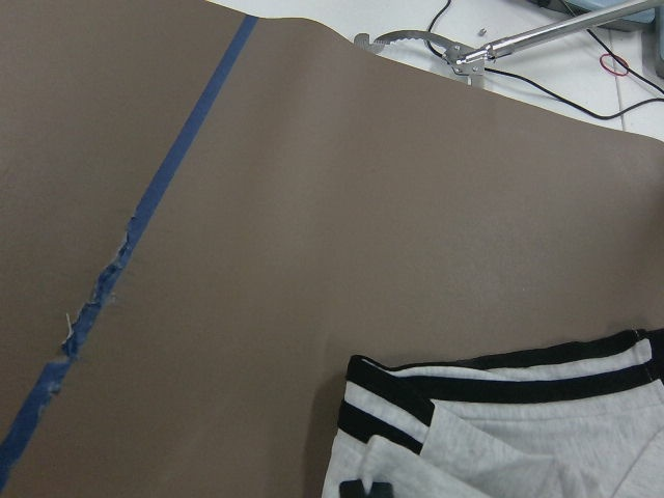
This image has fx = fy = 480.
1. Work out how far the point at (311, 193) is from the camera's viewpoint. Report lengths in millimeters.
303
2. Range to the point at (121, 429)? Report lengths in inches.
8.5
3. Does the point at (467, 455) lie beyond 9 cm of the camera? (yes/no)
yes
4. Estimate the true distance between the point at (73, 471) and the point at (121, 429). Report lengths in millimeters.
24
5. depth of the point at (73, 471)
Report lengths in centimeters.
20.5
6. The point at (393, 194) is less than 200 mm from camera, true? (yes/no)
no
